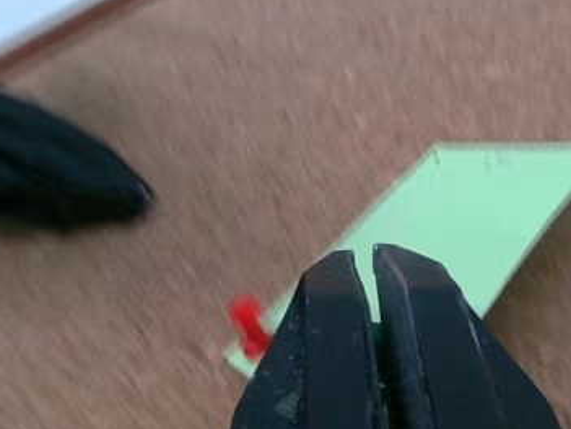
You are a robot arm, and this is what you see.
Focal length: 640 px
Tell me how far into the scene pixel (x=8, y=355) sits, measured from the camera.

Close to 15.4 cm.

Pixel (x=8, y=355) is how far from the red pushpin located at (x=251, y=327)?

6.4 cm or so.

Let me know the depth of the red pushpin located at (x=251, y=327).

About 13.0 cm from the camera.

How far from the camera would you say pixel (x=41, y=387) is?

That's 14.6 cm.

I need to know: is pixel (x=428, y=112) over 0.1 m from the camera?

Yes.

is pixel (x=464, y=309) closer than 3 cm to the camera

No.

